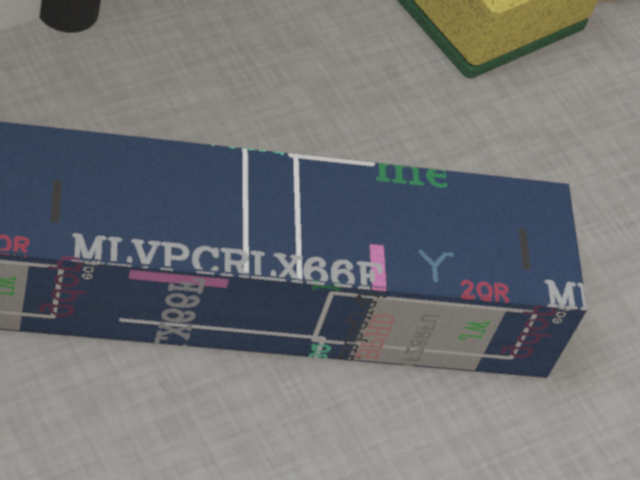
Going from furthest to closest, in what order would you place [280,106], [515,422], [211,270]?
[280,106] > [515,422] > [211,270]

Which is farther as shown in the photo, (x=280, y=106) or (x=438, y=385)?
(x=280, y=106)

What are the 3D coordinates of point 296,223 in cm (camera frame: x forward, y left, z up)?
(51.1, 0.7, 0.5)

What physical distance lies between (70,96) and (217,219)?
0.092m

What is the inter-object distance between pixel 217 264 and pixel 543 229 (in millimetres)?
100

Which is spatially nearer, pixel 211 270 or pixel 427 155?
pixel 211 270

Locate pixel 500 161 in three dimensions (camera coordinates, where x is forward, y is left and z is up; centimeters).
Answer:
(59.4, -6.0, 2.6)

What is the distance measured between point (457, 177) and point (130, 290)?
10.5 cm

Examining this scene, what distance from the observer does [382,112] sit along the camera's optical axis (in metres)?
0.596

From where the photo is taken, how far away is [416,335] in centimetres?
52.4

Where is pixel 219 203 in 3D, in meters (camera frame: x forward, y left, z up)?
(0.509, 0.028, 0.010)

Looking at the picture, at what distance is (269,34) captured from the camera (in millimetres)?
606

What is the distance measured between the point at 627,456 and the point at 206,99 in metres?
0.176

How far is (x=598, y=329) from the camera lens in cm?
56.1

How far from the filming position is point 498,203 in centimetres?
53.1

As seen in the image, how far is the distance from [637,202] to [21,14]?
0.211m

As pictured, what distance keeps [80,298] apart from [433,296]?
3.90 inches

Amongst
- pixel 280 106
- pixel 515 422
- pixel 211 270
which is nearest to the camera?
pixel 211 270

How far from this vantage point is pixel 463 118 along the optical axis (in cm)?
60.2

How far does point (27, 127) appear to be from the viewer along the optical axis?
1.676ft

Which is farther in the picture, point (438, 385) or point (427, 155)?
point (427, 155)

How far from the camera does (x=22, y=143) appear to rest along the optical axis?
507mm

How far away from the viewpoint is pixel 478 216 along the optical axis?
52.7 cm
